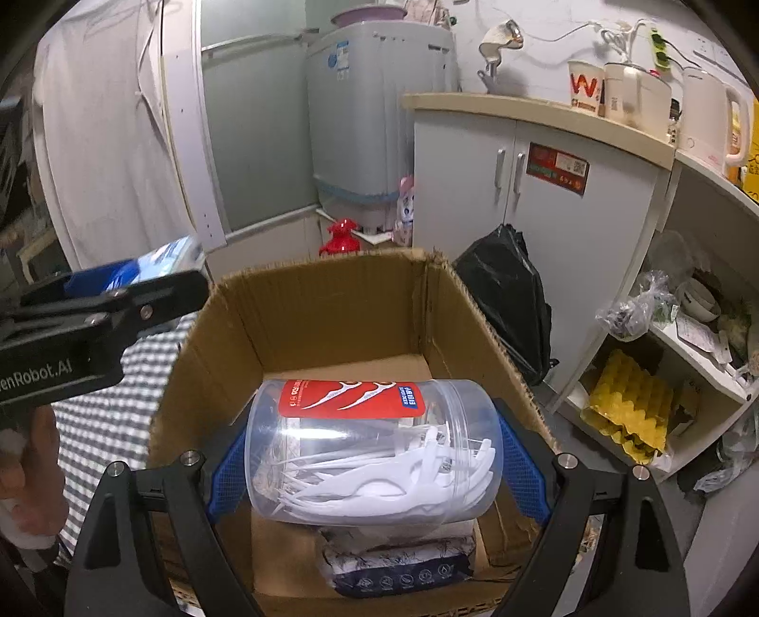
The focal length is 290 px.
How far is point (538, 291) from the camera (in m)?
0.549
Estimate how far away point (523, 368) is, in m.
0.605
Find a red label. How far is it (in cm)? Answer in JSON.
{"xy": [304, 397], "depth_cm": 9.5}
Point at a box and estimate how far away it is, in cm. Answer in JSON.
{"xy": [396, 315], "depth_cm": 32.2}
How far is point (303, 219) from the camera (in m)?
1.331
